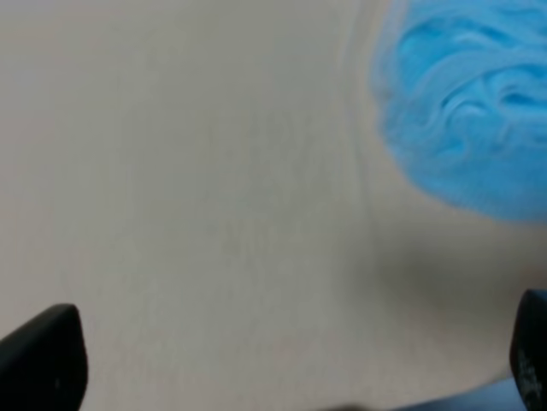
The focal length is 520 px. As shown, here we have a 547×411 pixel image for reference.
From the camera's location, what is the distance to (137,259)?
256 mm

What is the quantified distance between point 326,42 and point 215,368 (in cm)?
16.8

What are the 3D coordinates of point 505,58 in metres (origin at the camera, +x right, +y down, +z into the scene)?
(0.105, -0.065, 0.237)

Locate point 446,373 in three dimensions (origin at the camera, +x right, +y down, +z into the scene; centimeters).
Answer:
(8.2, 8.0, 24.6)

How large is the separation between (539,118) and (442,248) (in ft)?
0.238

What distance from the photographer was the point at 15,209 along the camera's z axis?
257 mm

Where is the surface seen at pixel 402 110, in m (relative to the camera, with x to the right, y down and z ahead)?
(0.062, -0.044, 0.247)

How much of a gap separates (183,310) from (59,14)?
156 millimetres

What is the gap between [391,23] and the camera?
0.249m

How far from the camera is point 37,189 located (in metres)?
0.256

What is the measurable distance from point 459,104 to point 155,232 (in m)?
0.156

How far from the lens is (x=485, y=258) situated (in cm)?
24.4

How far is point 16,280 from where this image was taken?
0.843 ft

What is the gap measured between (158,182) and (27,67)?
3.33 inches

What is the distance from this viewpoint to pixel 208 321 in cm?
25.6

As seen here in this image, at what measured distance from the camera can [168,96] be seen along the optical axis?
254mm

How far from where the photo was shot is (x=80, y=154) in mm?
255

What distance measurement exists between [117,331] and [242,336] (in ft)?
0.201
